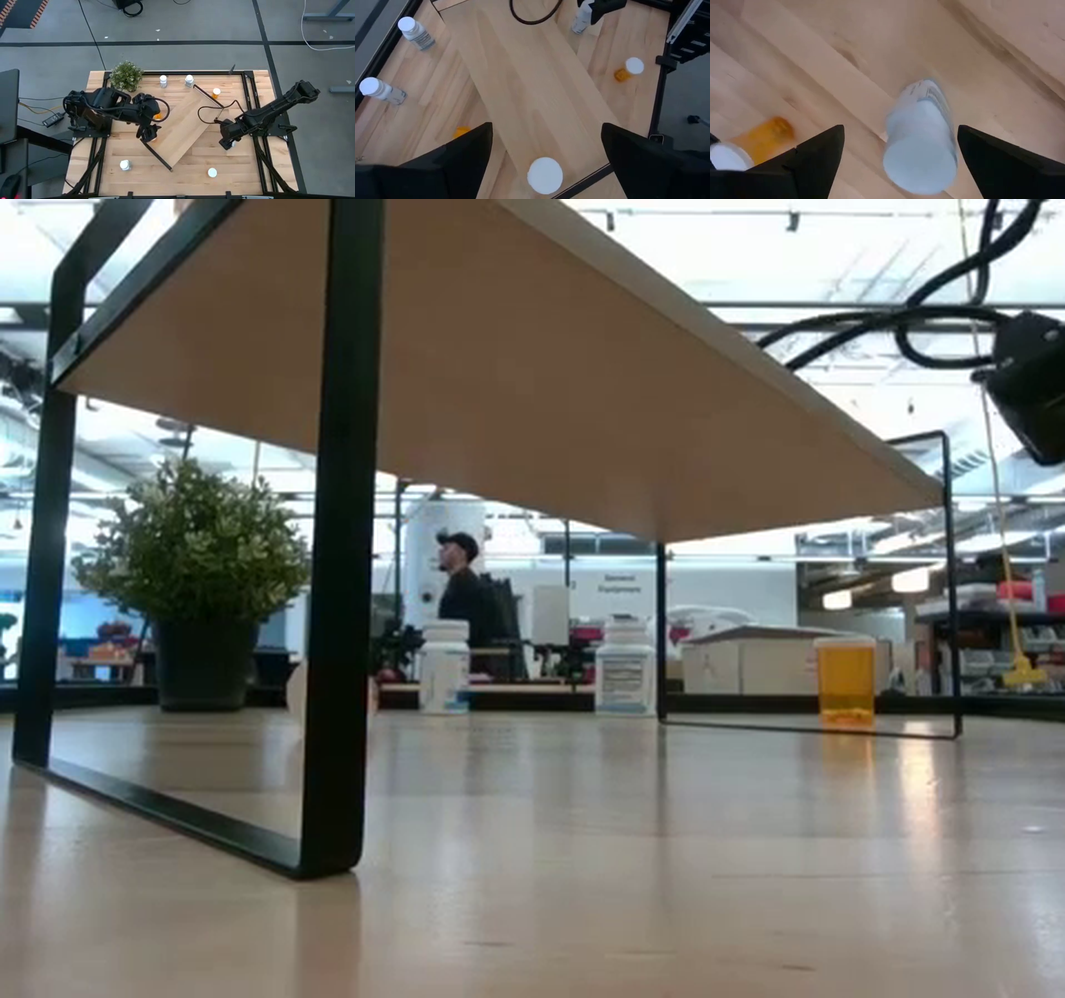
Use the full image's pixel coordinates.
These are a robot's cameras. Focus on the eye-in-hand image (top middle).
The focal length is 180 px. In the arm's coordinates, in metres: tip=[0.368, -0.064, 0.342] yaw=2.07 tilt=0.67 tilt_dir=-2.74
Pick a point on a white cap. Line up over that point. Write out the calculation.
White cap: at (545, 175)
Going straight down, the gripper lands at: (531, 149)
Error right in the image ≈ 0.014 m
Error up in the image ≈ -0.036 m
Image right, in the arm's axes = (cos(yaw), sin(yaw)) = (cos(2.07), sin(2.07)) = (-0.479, 0.878)
Image up, in the arm's axes = (-sin(yaw), cos(yaw)) = (-0.878, -0.479)
Move = error right × image right + error up × image up = 0.014 × (-0.479, 0.878) + (-0.036) × (-0.878, -0.479) = (0.025, 0.030) m
Goal = tip + move = (0.368, -0.064) + (0.025, 0.030) = (0.393, -0.034) m
Distance to move = √(0.025² + 0.030²) = 0.039 m
Lined up to begin with (within 0.02 m)? 0.039 ≥ 0.02, so no
